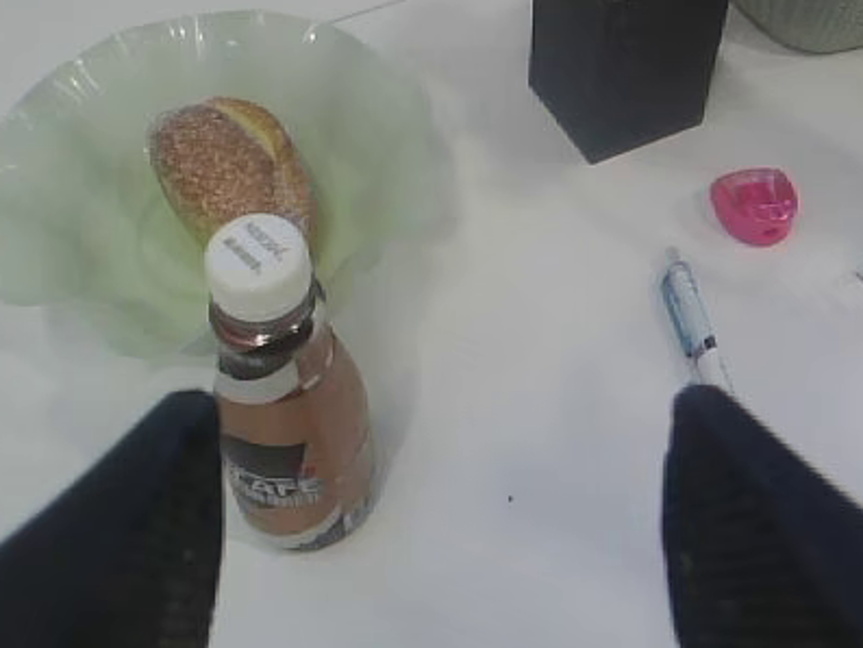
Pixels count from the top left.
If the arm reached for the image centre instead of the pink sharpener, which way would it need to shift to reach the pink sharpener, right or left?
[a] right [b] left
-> [a]
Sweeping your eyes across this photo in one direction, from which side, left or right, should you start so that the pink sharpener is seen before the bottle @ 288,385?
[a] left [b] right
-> [b]
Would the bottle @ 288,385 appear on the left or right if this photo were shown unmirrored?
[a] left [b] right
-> [a]
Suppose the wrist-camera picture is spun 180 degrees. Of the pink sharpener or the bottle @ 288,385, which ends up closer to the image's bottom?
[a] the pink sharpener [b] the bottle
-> [a]
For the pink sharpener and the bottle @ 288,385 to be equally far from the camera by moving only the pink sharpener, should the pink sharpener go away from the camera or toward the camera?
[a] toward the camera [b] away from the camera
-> [a]
